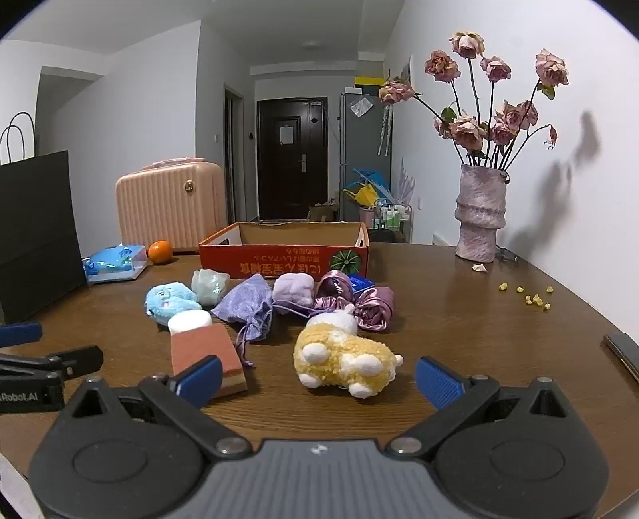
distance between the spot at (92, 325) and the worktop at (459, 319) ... 59.0 cm.
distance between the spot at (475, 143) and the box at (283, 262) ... 43.8 cm.
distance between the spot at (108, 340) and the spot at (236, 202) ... 392.8 cm.
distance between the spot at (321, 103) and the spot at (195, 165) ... 447.0 cm.
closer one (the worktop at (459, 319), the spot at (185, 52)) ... The worktop at (459, 319).
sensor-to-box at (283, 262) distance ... 53.8 cm.
